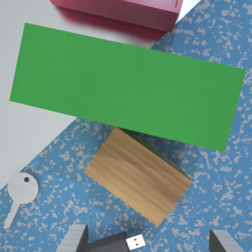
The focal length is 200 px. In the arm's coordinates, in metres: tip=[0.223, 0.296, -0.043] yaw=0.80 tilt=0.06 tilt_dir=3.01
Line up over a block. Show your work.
Block: at (139, 175)
Where the gripper would land: (145, 202)
Offset right in the image ≈ -0.005 m
Offset up in the image ≈ 0.030 m
Image right, in the arm's axes = (cos(yaw), sin(yaw)) = (cos(0.80), sin(0.80)) = (0.697, 0.717)
Image up, in the arm's axes = (-sin(yaw), cos(yaw)) = (-0.717, 0.697)
Move = offset right · image right + offset up · image up = -0.005 · (0.697, 0.717) + 0.030 · (-0.717, 0.697) = (-0.025, 0.017) m
Goal = tip + move = (0.223, 0.296) + (-0.025, 0.017) = (0.198, 0.313) m
Length of the move = √((-0.025)² + 0.017²) = 0.030 m
Already lined up (within 0.02 m)? 0.030 ≥ 0.02, so no
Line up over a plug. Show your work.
Plug: at (118, 242)
Where the gripper would land: (145, 202)
Offset right in the image ≈ -0.018 m
Offset up in the image ≈ -0.024 m
Image right, in the arm's axes = (cos(yaw), sin(yaw)) = (cos(0.80), sin(0.80)) = (0.697, 0.717)
Image up, in the arm's axes = (-sin(yaw), cos(yaw)) = (-0.717, 0.697)
Move = offset right · image right + offset up · image up = -0.018 · (0.697, 0.717) + (-0.024) · (-0.717, 0.697) = (0.005, -0.030) m
Goal = tip + move = (0.223, 0.296) + (0.005, -0.030) = (0.228, 0.266) m
Length of the move = √(0.005² + (-0.030)²) = 0.030 m
Already lined up (within 0.02 m)? 0.030 ≥ 0.02, so no
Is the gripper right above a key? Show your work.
Key: at (22, 193)
Where the gripper would land: (145, 202)
Offset right in the image ≈ -0.092 m
Offset up in the image ≈ 0.004 m
Image right, in the arm's axes = (cos(yaw), sin(yaw)) = (cos(0.80), sin(0.80)) = (0.697, 0.717)
Image up, in the arm's axes = (-sin(yaw), cos(yaw)) = (-0.717, 0.697)
Move = offset right · image right + offset up · image up = -0.092 · (0.697, 0.717) + 0.004 · (-0.717, 0.697) = (-0.067, -0.063) m
Goal = tip + move = (0.223, 0.296) + (-0.067, -0.063) = (0.156, 0.233) m
Length of the move = √((-0.067)² + (-0.063)²) = 0.092 m
Lined up (within 0.02 m)? 0.092 ≥ 0.02, so no
